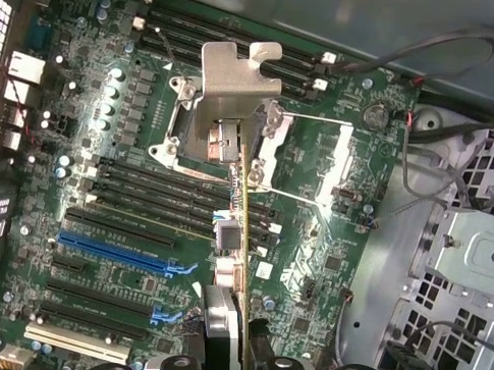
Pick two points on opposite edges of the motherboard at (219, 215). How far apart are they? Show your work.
Real size ≈ 30.0 cm
Opposite edges: (2, 147), (359, 259)
Size in pixels = √((359 - 2)² + (259 - 147)²) = 374 px
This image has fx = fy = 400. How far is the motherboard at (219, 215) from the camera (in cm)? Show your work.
Depth = focal length × real size / size in pixels = 400 × 30.0 / 374 = 32.1 cm
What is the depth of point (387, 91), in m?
0.319
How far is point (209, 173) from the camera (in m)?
0.322
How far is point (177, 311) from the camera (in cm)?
33.6
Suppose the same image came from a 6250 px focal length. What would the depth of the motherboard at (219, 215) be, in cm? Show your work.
Depth = focal length × real size / size in pixels = 6250 × 30.0 / 374 = 501.3 cm
